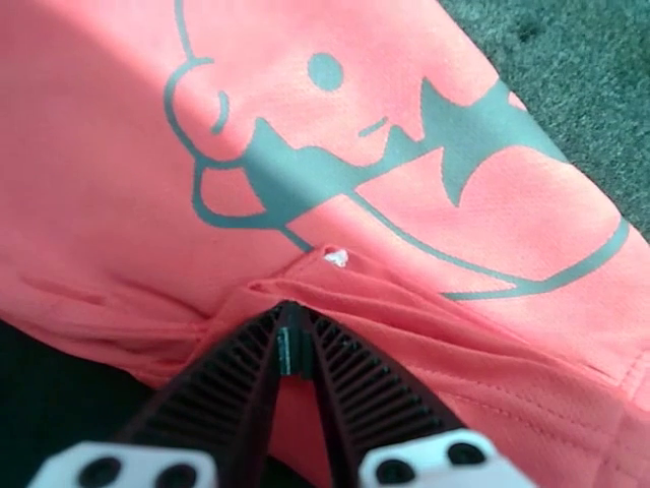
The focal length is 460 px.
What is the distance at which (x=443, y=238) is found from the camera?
0.434 feet

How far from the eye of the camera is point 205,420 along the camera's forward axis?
83 mm

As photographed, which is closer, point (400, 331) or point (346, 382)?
point (346, 382)

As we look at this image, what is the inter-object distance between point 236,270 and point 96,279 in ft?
0.128

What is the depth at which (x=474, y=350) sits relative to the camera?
0.422ft

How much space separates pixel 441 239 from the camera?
0.132 m

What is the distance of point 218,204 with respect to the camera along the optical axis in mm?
131

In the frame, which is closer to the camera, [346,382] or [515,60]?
[346,382]

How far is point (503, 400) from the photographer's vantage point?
127 millimetres

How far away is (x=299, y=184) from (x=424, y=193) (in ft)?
0.118

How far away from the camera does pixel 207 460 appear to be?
0.072 metres

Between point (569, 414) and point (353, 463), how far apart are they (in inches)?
3.14

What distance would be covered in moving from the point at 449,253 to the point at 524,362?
35 millimetres

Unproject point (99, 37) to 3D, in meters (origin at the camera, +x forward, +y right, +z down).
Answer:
(0.123, -0.059, -0.053)

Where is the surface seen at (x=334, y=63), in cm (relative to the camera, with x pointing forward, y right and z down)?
(12.6, 0.4, -4.8)

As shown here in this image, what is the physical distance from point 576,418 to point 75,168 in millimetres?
154

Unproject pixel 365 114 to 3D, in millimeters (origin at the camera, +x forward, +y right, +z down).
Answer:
(129, 13, -35)

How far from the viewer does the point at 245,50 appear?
12.5cm

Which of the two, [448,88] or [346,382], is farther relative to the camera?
[448,88]

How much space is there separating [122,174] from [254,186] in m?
0.037

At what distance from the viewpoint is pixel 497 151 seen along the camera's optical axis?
0.418 feet
